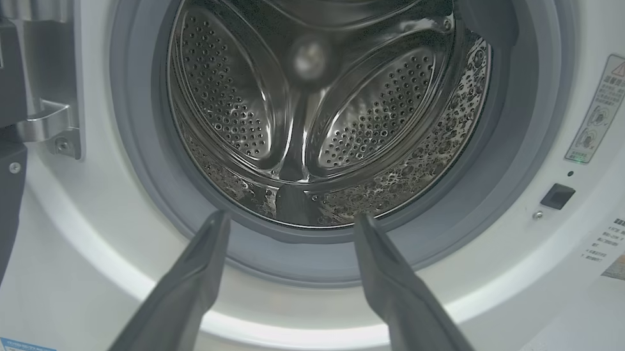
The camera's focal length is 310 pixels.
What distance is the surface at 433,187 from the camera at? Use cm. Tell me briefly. The range from the camera to the surface at 433,187 is 31.6cm.
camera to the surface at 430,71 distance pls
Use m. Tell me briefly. In camera coordinates, the surface at 430,71 has a depth of 0.522m.
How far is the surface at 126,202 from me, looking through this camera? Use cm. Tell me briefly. The surface at 126,202 lies at roughly 23.5cm from the camera.
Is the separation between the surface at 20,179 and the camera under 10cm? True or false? false
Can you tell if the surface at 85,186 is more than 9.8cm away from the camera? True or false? true
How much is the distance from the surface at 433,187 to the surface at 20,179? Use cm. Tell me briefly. The distance of the surface at 433,187 from the surface at 20,179 is about 32.7cm.
